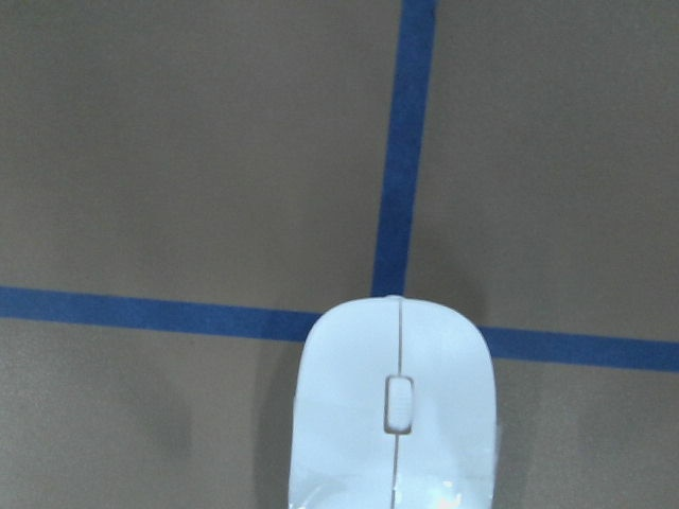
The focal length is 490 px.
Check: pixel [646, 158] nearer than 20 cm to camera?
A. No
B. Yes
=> B. Yes
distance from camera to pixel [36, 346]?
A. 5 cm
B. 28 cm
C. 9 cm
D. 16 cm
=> D. 16 cm
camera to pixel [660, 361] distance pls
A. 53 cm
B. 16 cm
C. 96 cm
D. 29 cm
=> B. 16 cm
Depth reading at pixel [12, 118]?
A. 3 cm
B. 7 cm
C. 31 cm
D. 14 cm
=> D. 14 cm
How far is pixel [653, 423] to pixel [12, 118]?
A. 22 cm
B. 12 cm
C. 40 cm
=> A. 22 cm
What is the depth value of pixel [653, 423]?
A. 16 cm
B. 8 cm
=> A. 16 cm
